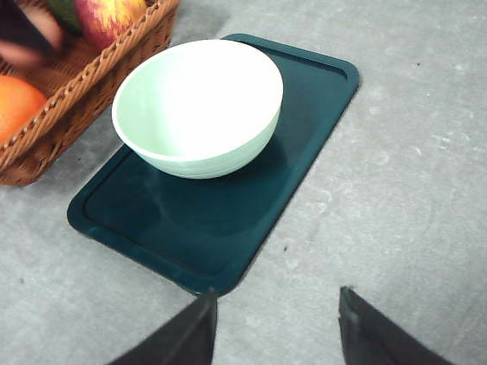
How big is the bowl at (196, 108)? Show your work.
Actual size ≈ 12.3 cm
Edges: (112, 109), (279, 109)
Size in the image = 279 - 112 = 167 px
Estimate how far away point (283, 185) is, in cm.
32.6
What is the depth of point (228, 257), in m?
0.296
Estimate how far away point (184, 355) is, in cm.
9.0
